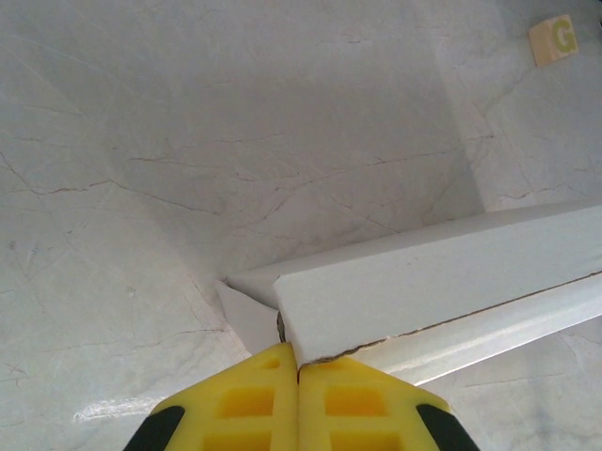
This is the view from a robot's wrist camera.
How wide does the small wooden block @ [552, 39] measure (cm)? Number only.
3.2
